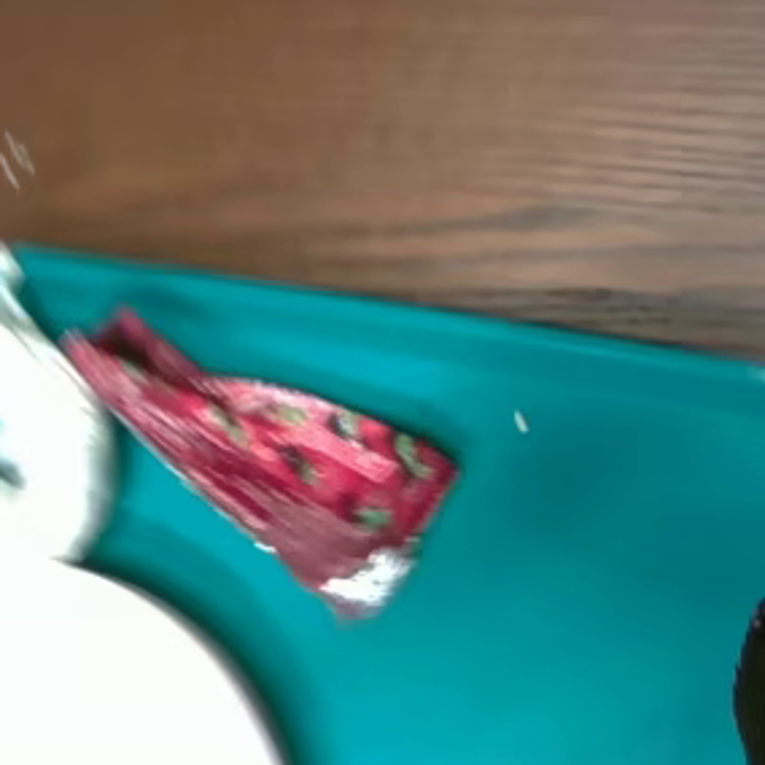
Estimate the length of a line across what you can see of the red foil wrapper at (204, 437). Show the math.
Physical span: about 12.3 cm
Edge pixels: (83, 377), (416, 544)
Apparent span = sqrt((416 - 83)^2 + (544 - 377)^2) = 373 px
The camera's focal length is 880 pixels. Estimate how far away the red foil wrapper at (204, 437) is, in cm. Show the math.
Distance from the camera = focal length * physical span / apparent span = 880 * 12.3 / 373 = 29.0 cm
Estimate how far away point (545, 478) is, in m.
0.263
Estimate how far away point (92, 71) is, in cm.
32.9
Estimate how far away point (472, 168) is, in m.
0.274
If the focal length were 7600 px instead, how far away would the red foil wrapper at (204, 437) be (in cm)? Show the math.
Distance from the camera = focal length * physical span / apparent span = 7600 * 12.3 / 373 = 250.6 cm
